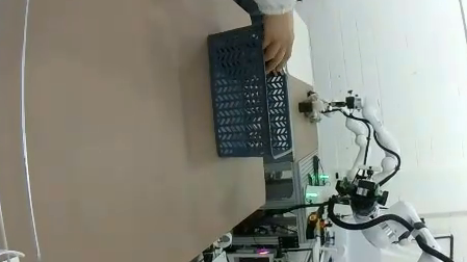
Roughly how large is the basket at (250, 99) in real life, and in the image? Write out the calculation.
Real span ~ 27.1 cm
Edge pixels: (244, 28), (255, 156)
Apparent span = sqrt((255 - 244)**2 + (156 - 28)**2) = 128 px
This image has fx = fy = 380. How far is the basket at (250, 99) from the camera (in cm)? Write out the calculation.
Distance = focal length * real span / apparent span = 380 * 27.1 / 128 = 80.5 cm
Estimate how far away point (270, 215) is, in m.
2.975
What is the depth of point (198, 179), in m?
0.727
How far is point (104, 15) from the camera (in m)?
0.451
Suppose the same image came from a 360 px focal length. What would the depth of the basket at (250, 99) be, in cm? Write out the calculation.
Distance = focal length * real span / apparent span = 360 * 27.1 / 128 = 76.2 cm
